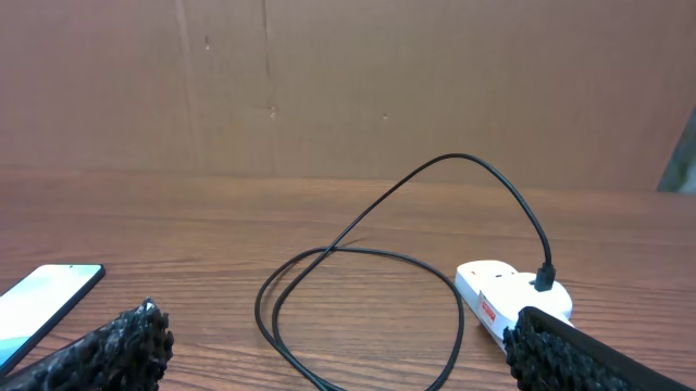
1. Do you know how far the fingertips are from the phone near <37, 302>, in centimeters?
The gap is 39.6 centimeters.
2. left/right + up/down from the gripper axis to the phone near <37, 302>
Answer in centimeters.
The alignment correction needed for the phone near <37, 302> in gripper coordinates is 30.2 centimeters to the left and 16.8 centimeters down.
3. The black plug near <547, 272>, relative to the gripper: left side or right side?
Easy: right.
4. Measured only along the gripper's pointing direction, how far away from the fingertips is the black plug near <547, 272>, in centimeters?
Close to 15.7 centimeters.
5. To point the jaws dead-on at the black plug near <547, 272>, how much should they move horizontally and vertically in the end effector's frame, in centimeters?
It's 16.0 centimeters to the right and 10.1 centimeters down.
